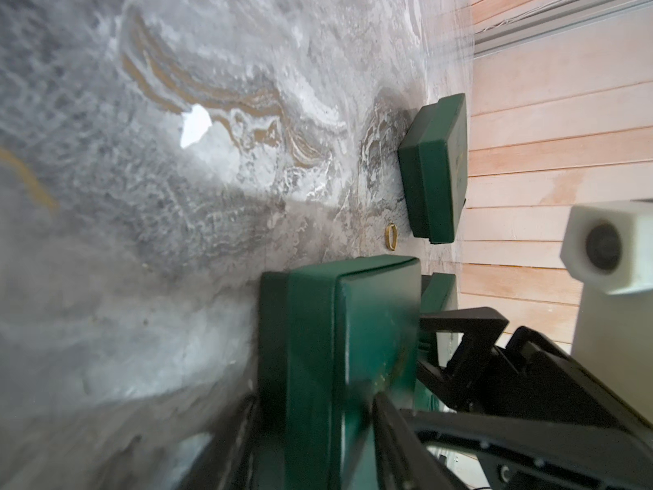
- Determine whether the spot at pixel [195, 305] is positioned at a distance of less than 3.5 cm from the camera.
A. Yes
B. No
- B
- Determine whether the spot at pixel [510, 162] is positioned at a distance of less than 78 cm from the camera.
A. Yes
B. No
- A
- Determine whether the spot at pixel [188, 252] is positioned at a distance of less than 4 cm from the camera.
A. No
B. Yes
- A
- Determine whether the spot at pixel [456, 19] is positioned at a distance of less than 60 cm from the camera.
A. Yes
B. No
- A
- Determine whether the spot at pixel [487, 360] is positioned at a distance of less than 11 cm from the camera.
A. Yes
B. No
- B
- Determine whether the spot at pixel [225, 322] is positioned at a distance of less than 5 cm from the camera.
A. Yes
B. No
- B
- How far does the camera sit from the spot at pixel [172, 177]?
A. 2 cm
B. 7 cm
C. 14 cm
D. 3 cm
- B
